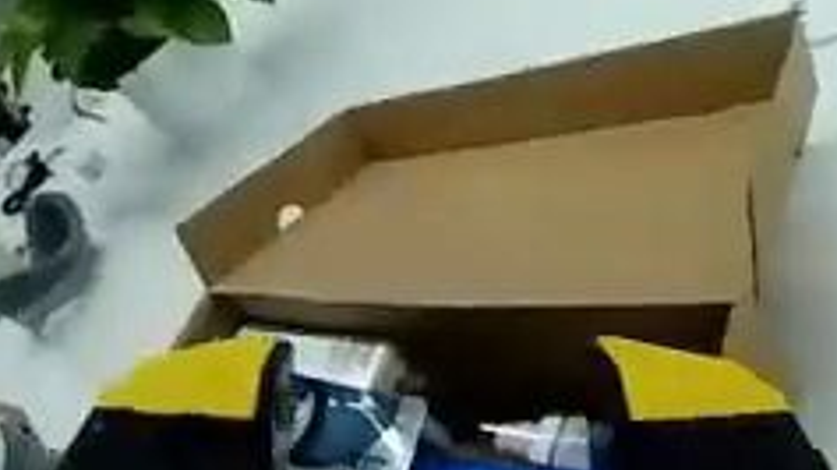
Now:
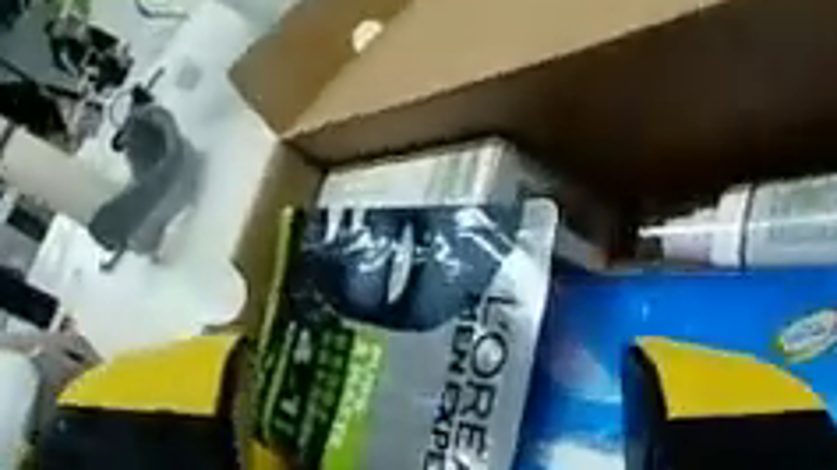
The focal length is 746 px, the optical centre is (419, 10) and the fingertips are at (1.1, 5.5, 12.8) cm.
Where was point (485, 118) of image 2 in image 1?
[378, 324]
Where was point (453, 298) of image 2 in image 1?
[341, 451]
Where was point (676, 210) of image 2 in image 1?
[509, 418]
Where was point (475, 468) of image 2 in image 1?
out of view
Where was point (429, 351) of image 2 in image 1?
out of view
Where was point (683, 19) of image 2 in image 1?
[527, 308]
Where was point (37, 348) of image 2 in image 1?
out of view
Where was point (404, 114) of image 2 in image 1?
[315, 306]
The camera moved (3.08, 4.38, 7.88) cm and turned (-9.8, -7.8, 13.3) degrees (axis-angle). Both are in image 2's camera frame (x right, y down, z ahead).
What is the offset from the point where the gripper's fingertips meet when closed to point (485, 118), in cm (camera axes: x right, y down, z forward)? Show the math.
Match in image 1: (378, 324)
Lens distortion: too large to triangulate
Estimated depth ≈ 23.7 cm
Right of the camera = (x - centre x) × depth / focal length = (485 - 419) × 23.7 / 746 = 2.1 cm
Down from the camera = (y - centre y) × depth / focal length = (118 - 10) × 23.7 / 746 = 3.4 cm
Offset = (right, down, depth) - fingertips = (2.1, 3.4, 23.7) - (1.1, 5.5, 12.8) = (1.0, -2.1, 10.9) cm
If I closed now, would that point be between the fingertips? no
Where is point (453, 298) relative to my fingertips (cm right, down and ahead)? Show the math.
Match in image 1: (341, 451)
Lens distortion: noticeable, but triangulation still works here
Corrected for the turn = (341, 451) rotated by (9.8, 7.8, -13.3) degrees = (526, 290)
Parallax in x = 526 - 453 = 73 px
Pixels from centre = 526 - 419 = 107 px
Depth = (focal length × move right - pixels from centre × move ahead) / parallax = (746 × 3.08 - 107 × 7.88) / 73 = (2297.68 - 843.16) / 73 = 1454.52 / 73 = 19.9 cm
Right of the camera ≈ 1.0 cm
Down from the camera ≈ 8.1 cm
Offset = (right, down, depth) - fingertips = (1.0, 8.1, 19.9) - (1.1, 5.5, 12.8) = (-0.1, 2.6, 7.1) cm
If I closed now, would that point be between the fingertips? no
